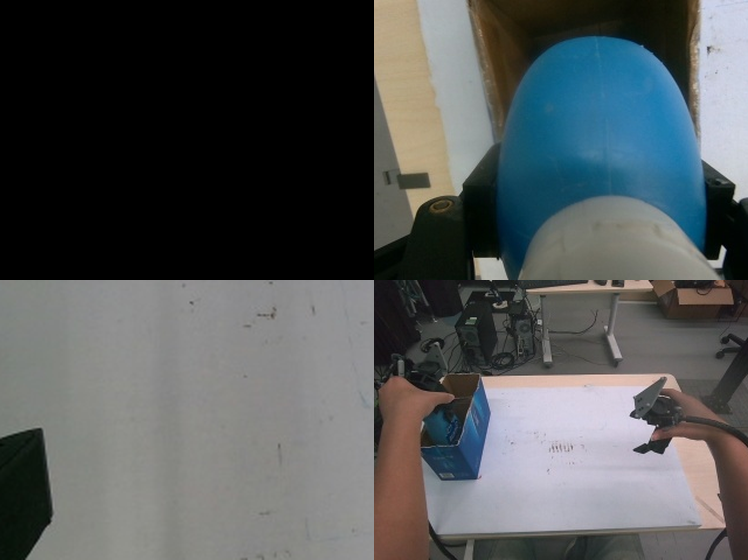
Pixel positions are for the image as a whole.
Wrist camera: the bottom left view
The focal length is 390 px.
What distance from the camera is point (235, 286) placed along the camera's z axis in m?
0.27

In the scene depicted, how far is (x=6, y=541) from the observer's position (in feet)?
0.25

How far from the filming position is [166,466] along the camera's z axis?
25.1 centimetres

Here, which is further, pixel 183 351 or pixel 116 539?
pixel 183 351

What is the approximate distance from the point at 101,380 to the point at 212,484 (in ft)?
0.32

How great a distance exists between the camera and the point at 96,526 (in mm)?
241

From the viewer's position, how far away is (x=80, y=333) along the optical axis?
256 millimetres

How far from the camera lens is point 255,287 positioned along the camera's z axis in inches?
10.86

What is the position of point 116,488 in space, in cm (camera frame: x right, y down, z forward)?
(-4.4, 4.3, 24.5)

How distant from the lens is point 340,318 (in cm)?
28.1

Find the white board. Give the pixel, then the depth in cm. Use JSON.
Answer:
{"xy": [176, 385], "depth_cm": 25.9}

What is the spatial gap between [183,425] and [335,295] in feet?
0.48

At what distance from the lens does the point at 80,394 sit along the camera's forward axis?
251mm

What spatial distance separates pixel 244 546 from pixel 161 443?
8.4 cm

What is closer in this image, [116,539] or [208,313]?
[116,539]

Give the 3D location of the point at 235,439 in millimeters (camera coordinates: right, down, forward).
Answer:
(32, 13, 259)

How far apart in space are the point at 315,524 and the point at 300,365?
0.11m
